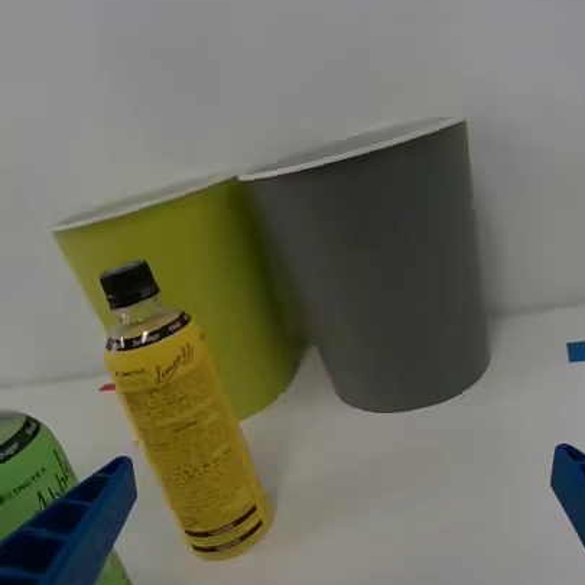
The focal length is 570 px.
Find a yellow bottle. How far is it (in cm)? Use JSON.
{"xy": [166, 380], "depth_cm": 34.0}
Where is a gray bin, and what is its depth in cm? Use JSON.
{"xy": [383, 254], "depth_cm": 43.8}
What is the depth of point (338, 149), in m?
0.586
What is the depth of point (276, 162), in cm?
61.2
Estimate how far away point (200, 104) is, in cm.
61.4
